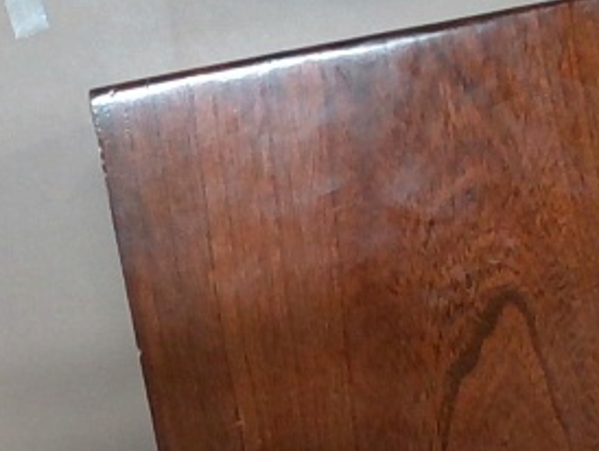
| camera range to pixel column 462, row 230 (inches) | 14.5 |
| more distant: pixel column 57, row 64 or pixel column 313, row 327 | pixel column 57, row 64 |
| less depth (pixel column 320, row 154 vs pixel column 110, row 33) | pixel column 320, row 154 |
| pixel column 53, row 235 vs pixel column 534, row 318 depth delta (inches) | 7.1 |
